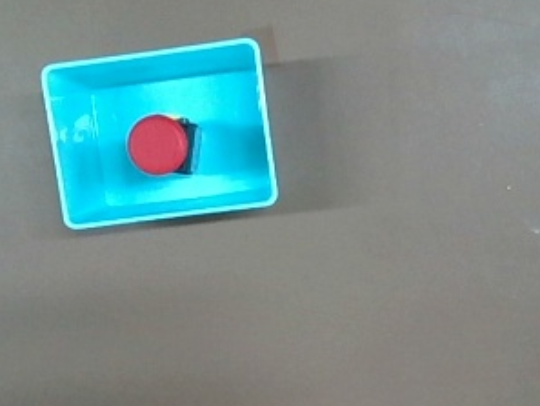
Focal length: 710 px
Question: Measure pixel 315,279 to pixel 475,297, straight line. [cm]
Answer: 12.2 cm

Question: I'm checking: pixel 315,279 further than 34 cm from the camera?
Answer: yes

Question: From pixel 130,348, how far is pixel 150,208, in cm?
Answer: 11.8 cm

Question: Where along the depth axis is pixel 222,317, counting from the camera, in cm?
Answer: 54.0 cm

Question: Depth of pixel 513,139 from the viewer, in cm?
Answer: 51.9 cm

Question: 69 cm — is pixel 130,348 closer than that to the camera?
Answer: yes

Question: Estimate how far from the lens pixel 150,208 is. [cm]
Answer: 50.7 cm

